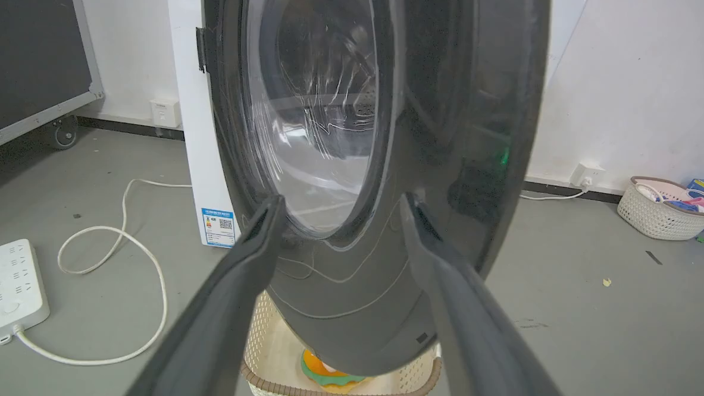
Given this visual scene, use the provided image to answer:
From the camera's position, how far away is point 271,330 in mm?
544

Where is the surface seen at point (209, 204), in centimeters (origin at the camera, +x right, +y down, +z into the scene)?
(-30.2, 1.5, 61.3)

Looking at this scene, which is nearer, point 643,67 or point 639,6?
point 639,6

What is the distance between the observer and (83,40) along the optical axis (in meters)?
0.91

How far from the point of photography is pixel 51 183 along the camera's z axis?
2.712ft

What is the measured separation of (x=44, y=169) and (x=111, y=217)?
1.302 feet

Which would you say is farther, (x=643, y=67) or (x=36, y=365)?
(x=643, y=67)

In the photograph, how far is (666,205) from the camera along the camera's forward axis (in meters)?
0.99

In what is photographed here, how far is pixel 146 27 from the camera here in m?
0.91

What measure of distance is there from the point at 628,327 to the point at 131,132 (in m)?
1.74

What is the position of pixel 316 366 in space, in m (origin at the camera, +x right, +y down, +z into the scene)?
(-0.057, 0.270, 0.473)

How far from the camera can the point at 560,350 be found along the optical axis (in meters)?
0.64

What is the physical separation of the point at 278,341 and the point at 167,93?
3.222 ft

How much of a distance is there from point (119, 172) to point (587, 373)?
4.472 feet

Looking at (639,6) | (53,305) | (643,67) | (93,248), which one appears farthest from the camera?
(643,67)

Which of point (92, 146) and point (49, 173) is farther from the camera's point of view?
point (92, 146)

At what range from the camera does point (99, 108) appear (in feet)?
3.54

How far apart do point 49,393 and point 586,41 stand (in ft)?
5.06

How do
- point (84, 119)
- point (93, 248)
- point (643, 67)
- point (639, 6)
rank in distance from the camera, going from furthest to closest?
1. point (84, 119)
2. point (643, 67)
3. point (639, 6)
4. point (93, 248)

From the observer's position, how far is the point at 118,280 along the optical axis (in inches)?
24.05

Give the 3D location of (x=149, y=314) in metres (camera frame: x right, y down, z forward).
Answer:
(-0.394, 0.228, 0.560)

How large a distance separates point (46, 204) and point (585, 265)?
156.6cm

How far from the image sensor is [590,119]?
3.395ft
